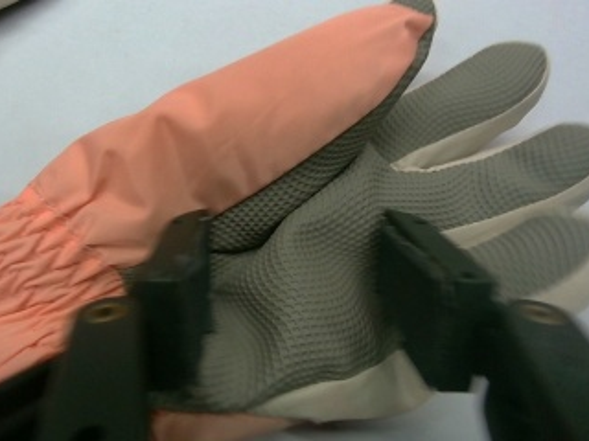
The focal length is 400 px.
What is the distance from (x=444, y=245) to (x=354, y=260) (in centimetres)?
2.4

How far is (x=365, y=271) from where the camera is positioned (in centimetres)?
10.1

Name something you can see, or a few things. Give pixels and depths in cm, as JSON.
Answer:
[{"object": "grey textured palm", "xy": [304, 267], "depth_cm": 9.7}]

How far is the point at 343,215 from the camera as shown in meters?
0.102

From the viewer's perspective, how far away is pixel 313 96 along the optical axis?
98 mm

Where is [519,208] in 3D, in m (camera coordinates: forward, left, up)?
(0.112, -0.060, 0.003)

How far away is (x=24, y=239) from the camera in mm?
108

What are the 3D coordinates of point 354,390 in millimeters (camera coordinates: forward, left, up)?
(91, -13, -38)

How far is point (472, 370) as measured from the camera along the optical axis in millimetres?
74

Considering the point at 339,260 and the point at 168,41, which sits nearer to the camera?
the point at 339,260

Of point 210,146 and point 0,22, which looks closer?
point 210,146

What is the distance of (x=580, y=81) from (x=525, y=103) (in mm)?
85

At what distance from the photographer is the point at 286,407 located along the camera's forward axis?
0.287 feet

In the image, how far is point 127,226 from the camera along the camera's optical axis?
0.108m

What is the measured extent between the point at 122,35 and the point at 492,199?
176mm

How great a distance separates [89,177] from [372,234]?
8.1 centimetres

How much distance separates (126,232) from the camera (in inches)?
4.26

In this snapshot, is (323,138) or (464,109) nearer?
(323,138)
